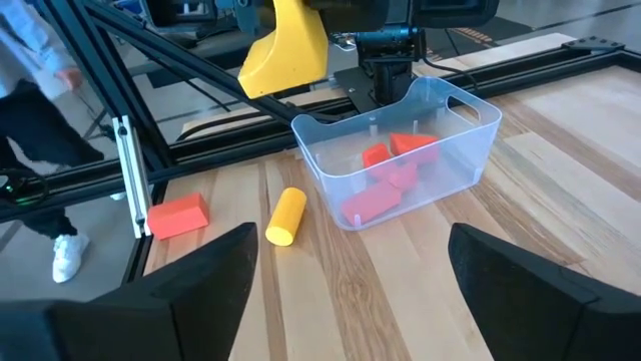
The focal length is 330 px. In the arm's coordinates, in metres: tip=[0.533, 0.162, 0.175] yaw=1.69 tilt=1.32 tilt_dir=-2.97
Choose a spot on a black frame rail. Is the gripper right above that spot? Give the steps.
Black frame rail: pixel (83, 19)
Spot straight below the gripper: below the image
Error right in the image ~ -0.252 m
Error up in the image ~ 0.291 m
Image right, in the arm's axes = (cos(yaw), sin(yaw)) = (cos(1.69), sin(1.69)) = (-0.119, 0.993)
Image up, in the arm's axes = (-sin(yaw), cos(yaw)) = (-0.993, -0.119)
Move = error right * image right + error up * image up = -0.252 * (-0.119, 0.993) + 0.291 * (-0.993, -0.119) = (-0.259, -0.285) m
New position = tip + move = (0.533, 0.162) + (-0.259, -0.285) = (0.274, -0.123) m
Distance to move = sqrt((-0.259)**2 + (-0.285)**2) = 0.385 m
Lined up (within 0.02 m)? 0.385 >= 0.02, so no
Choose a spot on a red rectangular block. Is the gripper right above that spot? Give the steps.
Red rectangular block: pixel (178, 216)
Spot straight below the gripper: below the image
Error right in the image ~ -0.204 m
Error up in the image ~ 0.197 m
Image right, in the arm's axes = (cos(yaw), sin(yaw)) = (cos(1.69), sin(1.69)) = (-0.119, 0.993)
Image up, in the arm's axes = (-sin(yaw), cos(yaw)) = (-0.993, -0.119)
Move = error right * image right + error up * image up = -0.204 * (-0.119, 0.993) + 0.197 * (-0.993, -0.119) = (-0.171, -0.226) m
New position = tip + move = (0.533, 0.162) + (-0.171, -0.226) = (0.362, -0.064) m
Distance to move = sqrt((-0.171)**2 + (-0.226)**2) = 0.283 m
Lined up (within 0.02 m)? 0.283 >= 0.02, so no
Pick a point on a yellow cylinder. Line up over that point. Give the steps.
Yellow cylinder: pixel (290, 207)
Spot straight below the gripper: below the image
Error right in the image ~ -0.075 m
Error up in the image ~ 0.192 m
Image right, in the arm's axes = (cos(yaw), sin(yaw)) = (cos(1.69), sin(1.69)) = (-0.119, 0.993)
Image up, in the arm's axes = (-sin(yaw), cos(yaw)) = (-0.993, -0.119)
Move = error right * image right + error up * image up = -0.075 * (-0.119, 0.993) + 0.192 * (-0.993, -0.119) = (-0.182, -0.097) m
New position = tip + move = (0.533, 0.162) + (-0.182, -0.097) = (0.351, 0.065) m
Distance to move = sqrt((-0.182)**2 + (-0.097)**2) = 0.206 m
Lined up before the move (within 0.02 m)? 0.206 >= 0.02, so no
